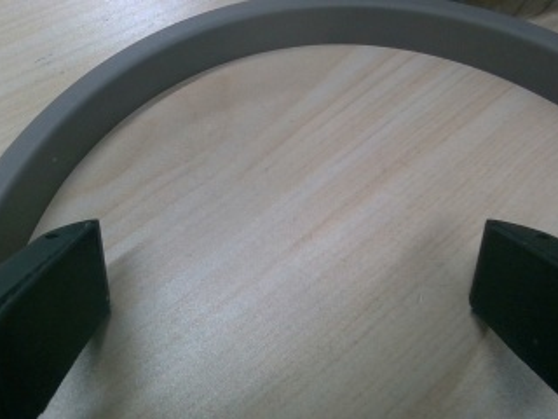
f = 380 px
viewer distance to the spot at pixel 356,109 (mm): 129
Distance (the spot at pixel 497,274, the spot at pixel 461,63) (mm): 91
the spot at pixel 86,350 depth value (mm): 89
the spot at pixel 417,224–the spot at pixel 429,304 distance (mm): 23
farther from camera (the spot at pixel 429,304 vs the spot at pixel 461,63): spot at pixel 461,63
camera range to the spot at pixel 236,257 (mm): 102
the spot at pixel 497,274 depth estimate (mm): 83
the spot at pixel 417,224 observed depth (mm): 110
